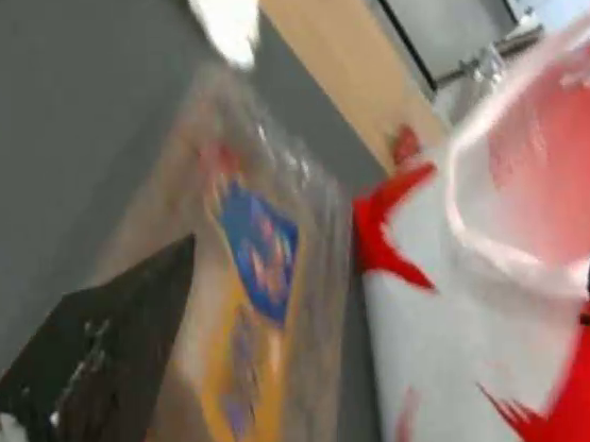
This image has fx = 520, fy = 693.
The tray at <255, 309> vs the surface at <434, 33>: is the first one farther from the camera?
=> No.
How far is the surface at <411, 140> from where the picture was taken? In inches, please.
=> 24
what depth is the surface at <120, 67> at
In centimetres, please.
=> 28
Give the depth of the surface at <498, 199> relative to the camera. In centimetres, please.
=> 28
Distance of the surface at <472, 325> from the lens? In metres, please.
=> 0.27
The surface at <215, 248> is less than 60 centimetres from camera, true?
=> Yes.
